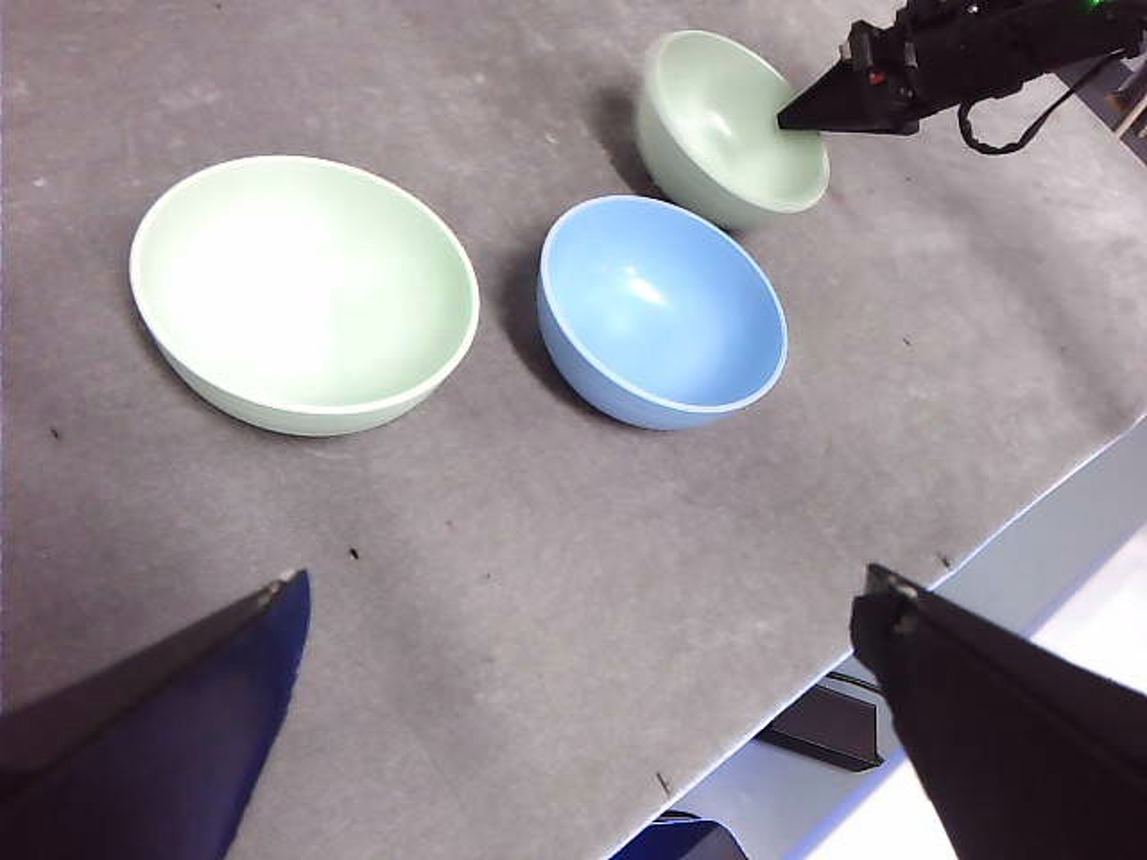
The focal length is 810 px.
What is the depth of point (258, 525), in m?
0.34
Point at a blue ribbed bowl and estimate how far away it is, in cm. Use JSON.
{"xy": [664, 309], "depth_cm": 47.8}
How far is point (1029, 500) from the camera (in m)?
0.52
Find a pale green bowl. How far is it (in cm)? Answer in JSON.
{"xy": [303, 285], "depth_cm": 39.7}
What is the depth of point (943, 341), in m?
0.58
